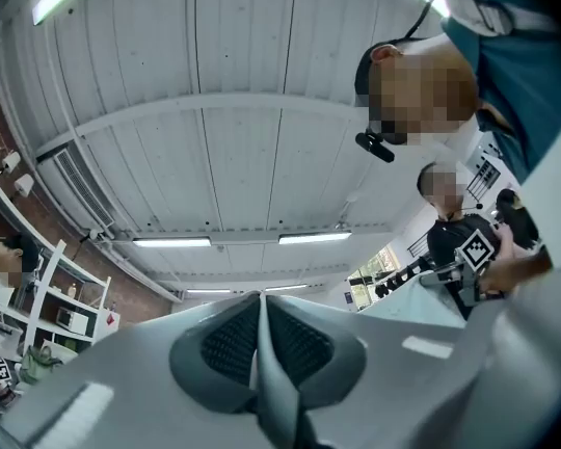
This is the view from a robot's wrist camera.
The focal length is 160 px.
Operator: depth from camera for the ribbed white ceiling @ [246, 113]
Answer in meters. Just the number.
Robot: 1.2
Operator: What's the z-distance of the spot at [371, 174] from the camera? Answer in meters. Just the number.
Robot: 2.1
Operator: Quick one: the spot at [311, 134] or the spot at [363, 221], which is farther out from the camera?
Robot: spot at [363, 221]
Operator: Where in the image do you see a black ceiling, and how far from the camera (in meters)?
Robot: Not in view
